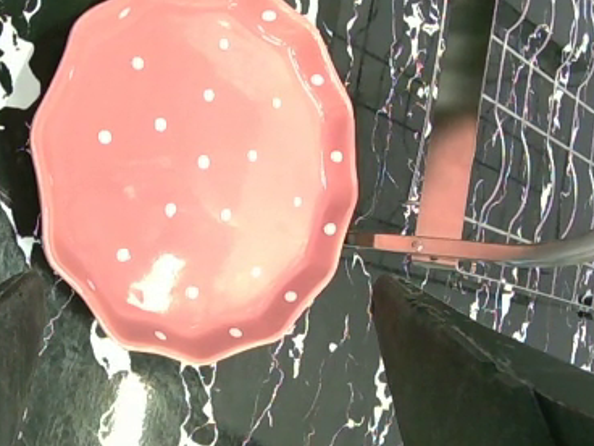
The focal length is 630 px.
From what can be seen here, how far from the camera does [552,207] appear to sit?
60.6 cm

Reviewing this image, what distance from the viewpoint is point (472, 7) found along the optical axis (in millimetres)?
385

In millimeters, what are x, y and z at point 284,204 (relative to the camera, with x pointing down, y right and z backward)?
(-11, -8, -361)

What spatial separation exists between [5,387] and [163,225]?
0.196 meters

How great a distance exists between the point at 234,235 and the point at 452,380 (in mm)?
242

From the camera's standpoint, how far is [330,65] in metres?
0.358

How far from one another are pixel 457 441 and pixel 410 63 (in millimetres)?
380

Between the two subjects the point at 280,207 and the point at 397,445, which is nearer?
the point at 280,207

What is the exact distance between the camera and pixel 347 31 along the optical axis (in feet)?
1.326

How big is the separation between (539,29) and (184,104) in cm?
39.2

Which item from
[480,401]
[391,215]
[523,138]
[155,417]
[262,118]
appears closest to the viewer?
[480,401]

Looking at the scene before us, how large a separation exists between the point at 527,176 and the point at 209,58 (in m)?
0.352

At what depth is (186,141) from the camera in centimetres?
31.2

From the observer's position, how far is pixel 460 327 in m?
0.111

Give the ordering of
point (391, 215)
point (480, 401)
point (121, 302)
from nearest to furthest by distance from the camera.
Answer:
point (480, 401), point (121, 302), point (391, 215)

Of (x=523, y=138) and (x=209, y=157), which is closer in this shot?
(x=209, y=157)

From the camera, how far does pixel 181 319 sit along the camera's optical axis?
31.7 cm

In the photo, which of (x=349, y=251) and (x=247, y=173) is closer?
(x=247, y=173)

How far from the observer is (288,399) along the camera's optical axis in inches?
15.26

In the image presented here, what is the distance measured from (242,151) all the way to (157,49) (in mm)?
72

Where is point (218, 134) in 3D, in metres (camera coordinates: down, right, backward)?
(-0.046, -0.041, -0.326)

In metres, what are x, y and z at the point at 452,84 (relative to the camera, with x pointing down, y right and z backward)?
(-0.082, 0.091, -0.382)

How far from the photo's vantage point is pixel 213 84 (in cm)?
32.2
